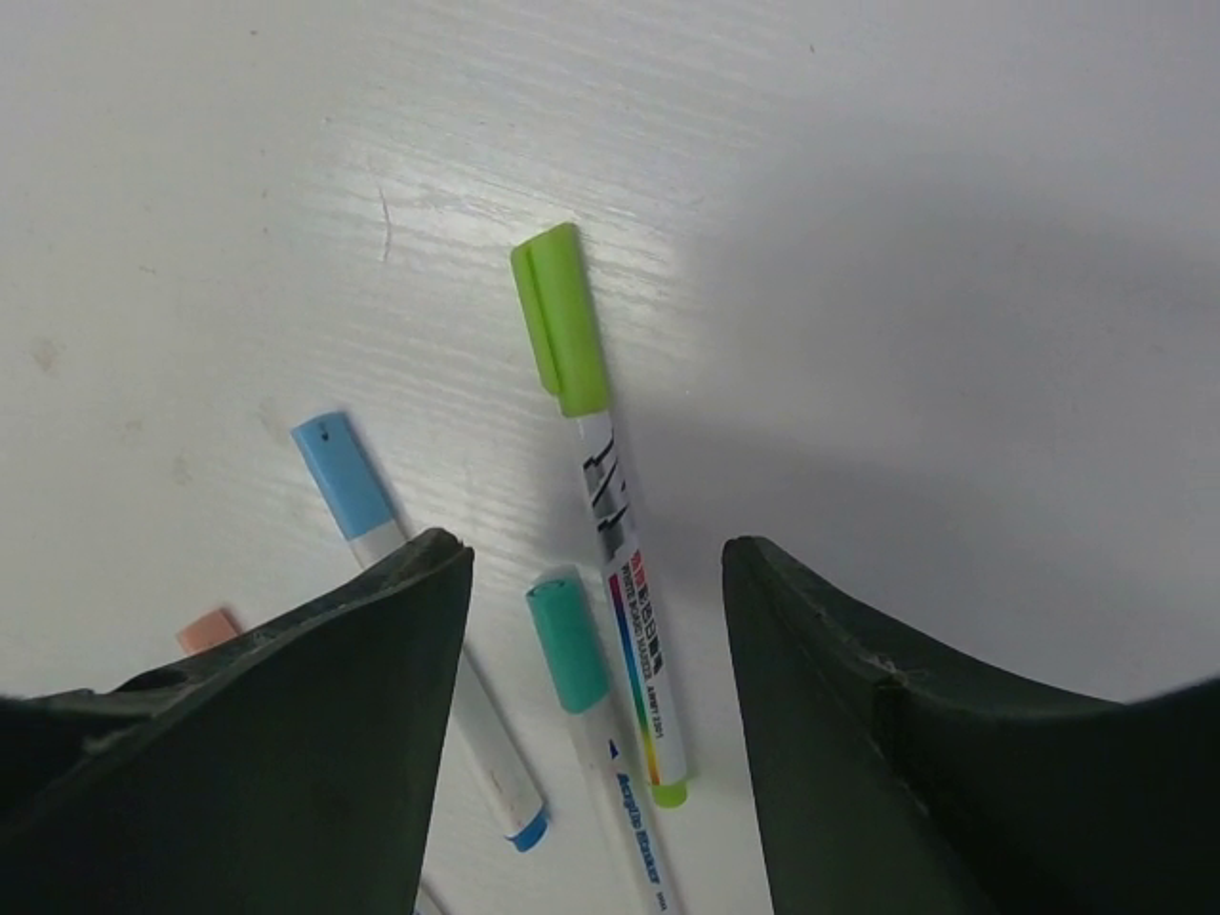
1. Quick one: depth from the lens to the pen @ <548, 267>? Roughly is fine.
16 cm.
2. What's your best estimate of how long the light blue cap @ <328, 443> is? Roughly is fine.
3 cm.
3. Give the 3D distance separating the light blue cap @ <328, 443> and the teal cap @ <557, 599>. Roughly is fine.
7 cm.
